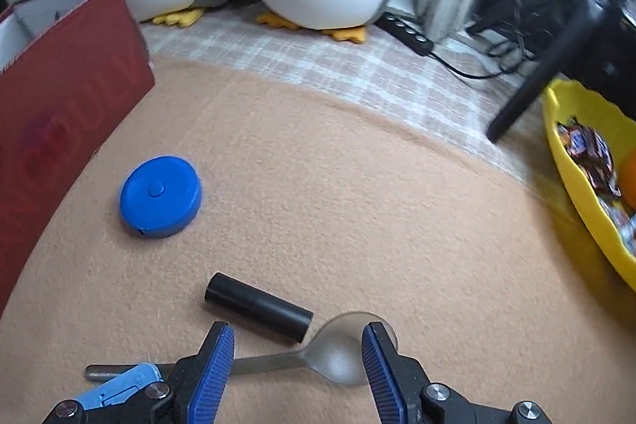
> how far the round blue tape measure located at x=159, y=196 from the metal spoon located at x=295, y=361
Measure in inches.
4.5in.
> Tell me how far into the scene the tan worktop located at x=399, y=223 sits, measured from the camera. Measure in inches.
7.1in.
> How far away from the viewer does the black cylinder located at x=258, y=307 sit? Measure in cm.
14.7cm.
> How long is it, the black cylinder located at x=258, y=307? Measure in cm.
5.2cm.
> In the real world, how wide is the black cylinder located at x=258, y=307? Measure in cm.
1.6cm.
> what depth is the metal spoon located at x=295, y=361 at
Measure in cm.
14.7cm.
